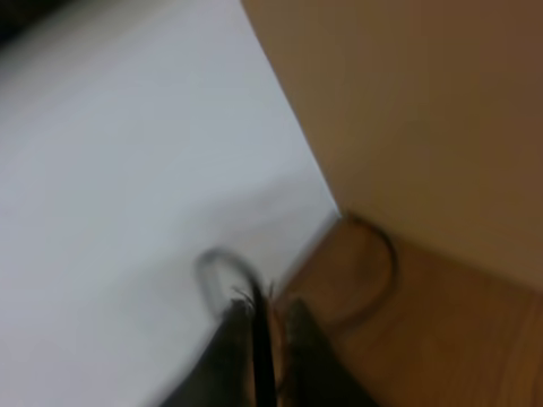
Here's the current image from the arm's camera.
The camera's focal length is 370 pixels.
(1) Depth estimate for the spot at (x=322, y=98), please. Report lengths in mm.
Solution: 376 millimetres
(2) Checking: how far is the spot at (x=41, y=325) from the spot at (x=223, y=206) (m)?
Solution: 0.199 metres
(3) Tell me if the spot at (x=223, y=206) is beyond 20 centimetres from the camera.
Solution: yes
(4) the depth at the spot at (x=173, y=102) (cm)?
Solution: 32.6 centimetres
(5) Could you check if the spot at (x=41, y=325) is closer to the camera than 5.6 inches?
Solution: no
